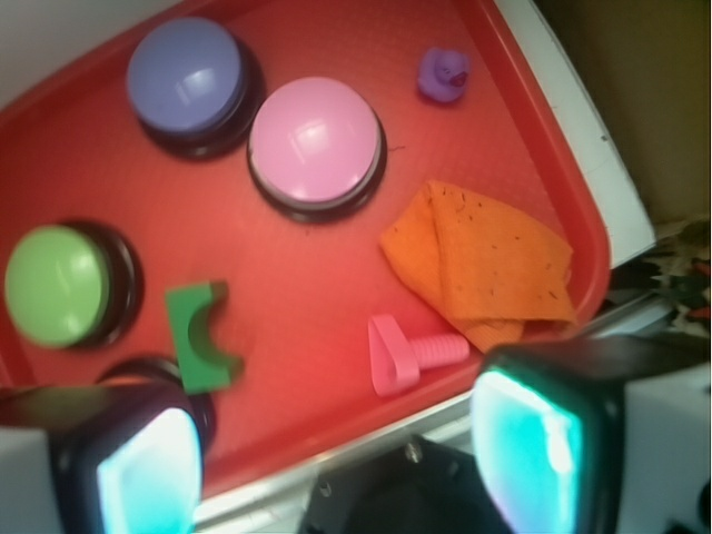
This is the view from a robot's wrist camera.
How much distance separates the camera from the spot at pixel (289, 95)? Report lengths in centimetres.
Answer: around 21.3 centimetres
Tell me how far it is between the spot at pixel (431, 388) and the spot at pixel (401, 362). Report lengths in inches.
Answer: around 1.3 inches
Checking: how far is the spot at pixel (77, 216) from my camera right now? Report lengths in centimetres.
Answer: around 25.1 centimetres
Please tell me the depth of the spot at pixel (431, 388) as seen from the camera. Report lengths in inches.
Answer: around 8.8 inches
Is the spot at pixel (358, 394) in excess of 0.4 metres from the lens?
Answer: no
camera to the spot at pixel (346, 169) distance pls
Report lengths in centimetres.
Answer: around 21.2 centimetres
